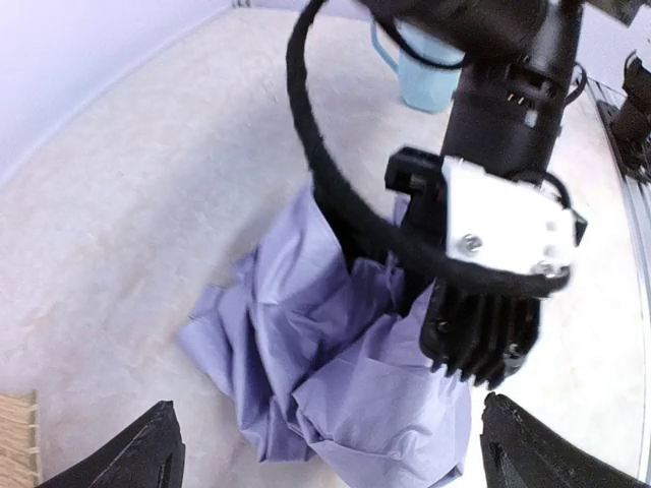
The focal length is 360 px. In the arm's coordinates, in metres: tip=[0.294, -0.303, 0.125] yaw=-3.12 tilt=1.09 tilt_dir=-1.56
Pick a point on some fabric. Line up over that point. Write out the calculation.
Fabric: at (306, 343)
Going straight down, the gripper lands at: (328, 439)
Gap right in the picture ≈ -0.011 m
Gap up in the picture ≈ 0.054 m
Picture right, in the arm's axes = (cos(yaw), sin(yaw)) = (cos(-3.12), sin(-3.12)) = (-1.000, -0.022)
Picture up, in the arm's axes = (-sin(yaw), cos(yaw)) = (0.022, -1.000)
Move = gap right × picture right + gap up × picture up = -0.011 × (-1.000, -0.022) + 0.054 × (0.022, -1.000) = (0.012, -0.054) m
New position = tip + move = (0.294, -0.303) + (0.012, -0.054) = (0.306, -0.357) m
Length of the move = √(0.012² + (-0.054)²) = 0.055 m
Lined up already (within 0.02 m)? 0.055 ≥ 0.02, so no
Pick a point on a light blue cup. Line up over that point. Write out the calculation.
Light blue cup: at (425, 86)
Going straight down, the gripper lands at: (328, 439)
Gap right in the picture ≈ 0.111 m
Gap up in the picture ≈ 0.333 m
Picture right, in the arm's axes = (cos(yaw), sin(yaw)) = (cos(-3.12), sin(-3.12)) = (-1.000, -0.022)
Picture up, in the arm's axes = (-sin(yaw), cos(yaw)) = (0.022, -1.000)
Move = gap right × picture right + gap up × picture up = 0.111 × (-1.000, -0.022) + 0.333 × (0.022, -1.000) = (-0.104, -0.335) m
New position = tip + move = (0.294, -0.303) + (-0.104, -0.335) = (0.190, -0.638) m
Length of the move = √((-0.104)² + (-0.335)²) = 0.351 m
Lined up already (within 0.02 m)? 0.351 ≥ 0.02, so no
